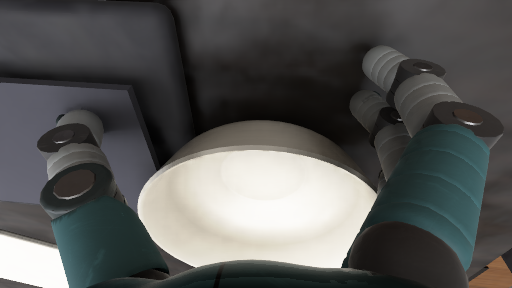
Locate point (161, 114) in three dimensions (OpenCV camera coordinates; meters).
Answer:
(-0.057, -0.018, 0.153)

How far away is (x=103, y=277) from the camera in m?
0.068

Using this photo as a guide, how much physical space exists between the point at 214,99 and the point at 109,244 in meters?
0.107

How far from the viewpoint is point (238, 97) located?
16.1cm

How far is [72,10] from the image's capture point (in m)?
0.120

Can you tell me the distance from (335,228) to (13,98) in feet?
0.711

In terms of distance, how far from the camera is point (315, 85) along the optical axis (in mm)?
150

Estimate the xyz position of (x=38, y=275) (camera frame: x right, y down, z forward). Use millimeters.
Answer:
(-348, 211, 408)

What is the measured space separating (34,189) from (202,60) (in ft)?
0.537

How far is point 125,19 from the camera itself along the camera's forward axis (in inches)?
4.67

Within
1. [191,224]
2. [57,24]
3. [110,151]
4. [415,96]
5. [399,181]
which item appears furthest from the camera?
[191,224]

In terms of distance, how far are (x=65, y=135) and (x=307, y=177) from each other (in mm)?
150

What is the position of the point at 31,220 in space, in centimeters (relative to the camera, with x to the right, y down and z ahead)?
(-26.5, 9.0, 30.1)

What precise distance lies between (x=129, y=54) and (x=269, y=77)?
0.075m

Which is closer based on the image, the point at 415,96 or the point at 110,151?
the point at 415,96

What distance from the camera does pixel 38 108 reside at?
13.7 centimetres

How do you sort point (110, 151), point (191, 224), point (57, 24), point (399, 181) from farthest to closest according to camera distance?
1. point (191, 224)
2. point (110, 151)
3. point (57, 24)
4. point (399, 181)

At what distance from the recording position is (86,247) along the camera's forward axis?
0.074 m

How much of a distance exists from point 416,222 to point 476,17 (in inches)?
4.98

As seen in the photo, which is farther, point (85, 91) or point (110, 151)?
point (110, 151)

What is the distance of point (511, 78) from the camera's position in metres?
0.136

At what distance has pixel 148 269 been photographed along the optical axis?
0.247 ft

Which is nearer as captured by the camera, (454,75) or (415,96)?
(415,96)
